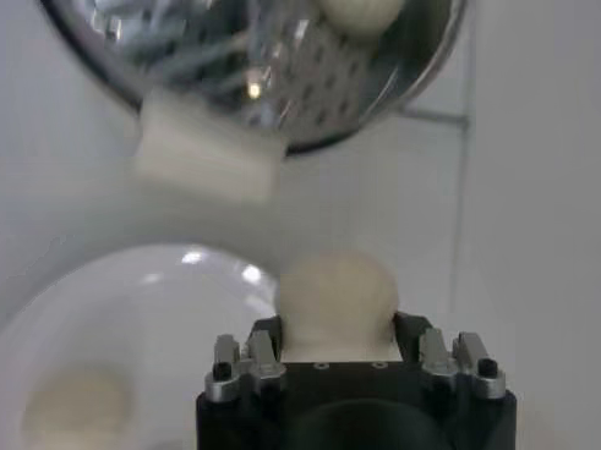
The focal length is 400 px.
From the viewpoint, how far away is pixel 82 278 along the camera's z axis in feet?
1.191

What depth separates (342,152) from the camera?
19.17 inches

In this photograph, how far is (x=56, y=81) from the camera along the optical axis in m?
0.392

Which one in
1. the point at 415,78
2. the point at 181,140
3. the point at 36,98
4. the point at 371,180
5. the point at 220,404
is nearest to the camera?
the point at 220,404

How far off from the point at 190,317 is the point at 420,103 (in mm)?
390

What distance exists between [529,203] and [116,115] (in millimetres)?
556

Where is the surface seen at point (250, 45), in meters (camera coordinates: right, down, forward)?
(-0.037, -0.133, 0.304)

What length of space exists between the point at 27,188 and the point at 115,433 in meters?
0.240

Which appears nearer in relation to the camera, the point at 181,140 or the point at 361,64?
the point at 181,140

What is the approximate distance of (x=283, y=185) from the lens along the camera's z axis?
0.460m

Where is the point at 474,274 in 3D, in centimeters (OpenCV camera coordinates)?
(23.9, 6.8, 53.9)

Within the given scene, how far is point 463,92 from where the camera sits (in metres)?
0.554

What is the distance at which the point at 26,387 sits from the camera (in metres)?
0.356

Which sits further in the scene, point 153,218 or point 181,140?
point 153,218

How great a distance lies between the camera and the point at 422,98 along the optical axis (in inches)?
20.89

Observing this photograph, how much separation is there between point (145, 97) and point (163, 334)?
9.37 inches

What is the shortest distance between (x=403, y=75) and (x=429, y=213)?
242mm

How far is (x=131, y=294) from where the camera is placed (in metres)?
0.388

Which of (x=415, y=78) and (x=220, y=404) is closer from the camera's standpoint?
(x=220, y=404)

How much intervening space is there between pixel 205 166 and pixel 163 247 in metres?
0.172

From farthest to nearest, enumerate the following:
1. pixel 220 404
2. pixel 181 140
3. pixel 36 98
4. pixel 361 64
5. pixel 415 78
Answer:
pixel 36 98 → pixel 361 64 → pixel 415 78 → pixel 181 140 → pixel 220 404

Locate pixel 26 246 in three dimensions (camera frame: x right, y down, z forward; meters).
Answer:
(-0.247, 0.020, 0.375)

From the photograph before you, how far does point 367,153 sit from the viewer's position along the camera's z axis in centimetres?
49.8
